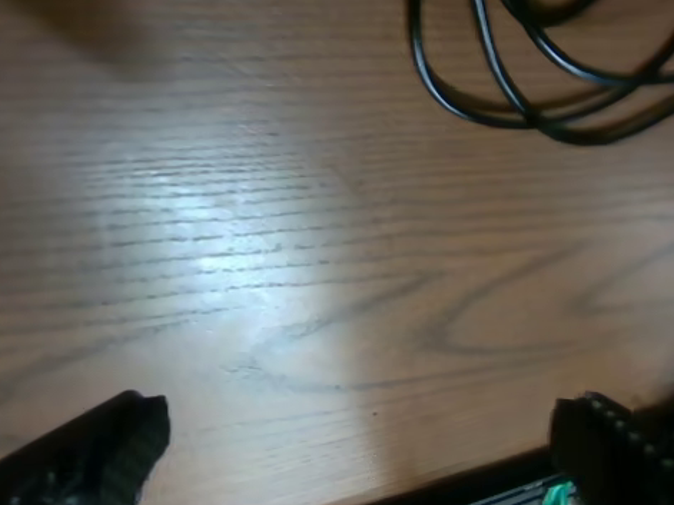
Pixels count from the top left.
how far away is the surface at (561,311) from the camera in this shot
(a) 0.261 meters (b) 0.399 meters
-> a
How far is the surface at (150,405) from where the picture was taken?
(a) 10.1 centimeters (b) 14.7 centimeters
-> a
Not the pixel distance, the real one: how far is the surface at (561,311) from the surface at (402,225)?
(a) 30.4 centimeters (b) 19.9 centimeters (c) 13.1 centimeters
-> c
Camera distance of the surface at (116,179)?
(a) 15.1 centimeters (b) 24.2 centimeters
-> a
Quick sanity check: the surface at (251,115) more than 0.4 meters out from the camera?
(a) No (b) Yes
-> a
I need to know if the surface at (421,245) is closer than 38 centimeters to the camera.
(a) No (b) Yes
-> b
